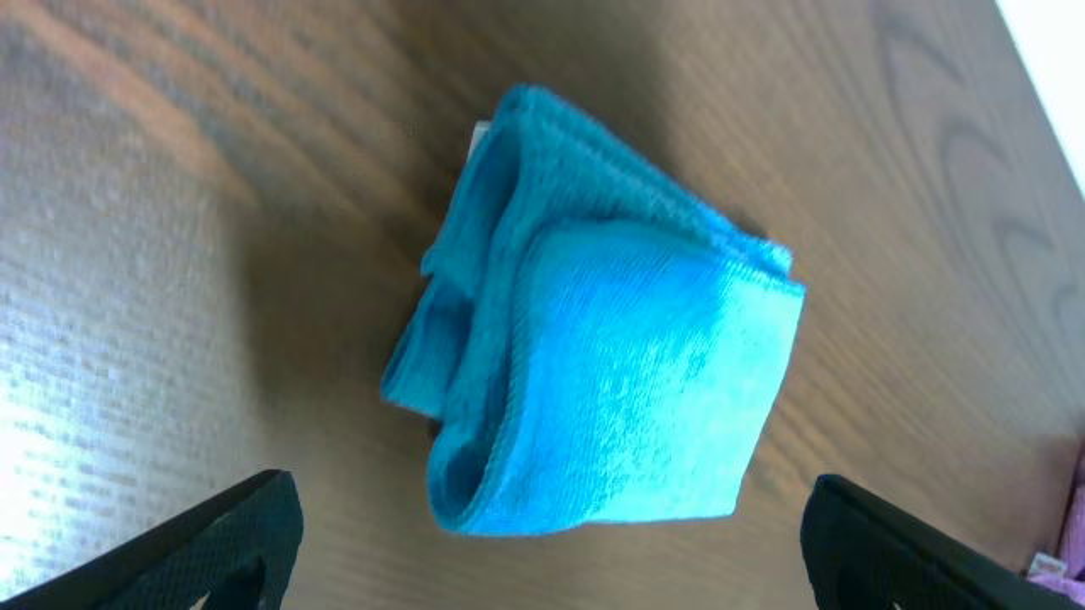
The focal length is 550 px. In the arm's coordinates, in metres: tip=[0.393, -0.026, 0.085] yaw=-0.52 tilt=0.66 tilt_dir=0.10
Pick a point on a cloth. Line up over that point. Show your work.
Cloth: pixel (594, 349)
Where the gripper would land: (398, 397)
Offset right in the picture ≈ 0.053 m
Offset up in the picture ≈ 0.014 m
Picture right, in the arm's axes = (cos(yaw), sin(yaw)) = (cos(-0.52), sin(-0.52)) = (0.868, -0.497)
Picture up, in the arm's axes = (-sin(yaw), cos(yaw)) = (0.497, 0.868)
Move = offset right × picture right + offset up × picture up = 0.053 × (0.868, -0.497) + 0.014 × (0.497, 0.868) = (0.053, -0.014) m
Goal = tip + move = (0.393, -0.026) + (0.053, -0.014) = (0.446, -0.040) m
Distance to move = √(0.053² + (-0.014)²) = 0.055 m
Lined up before the move (within 0.02 m)? 0.055 ≥ 0.02, so no
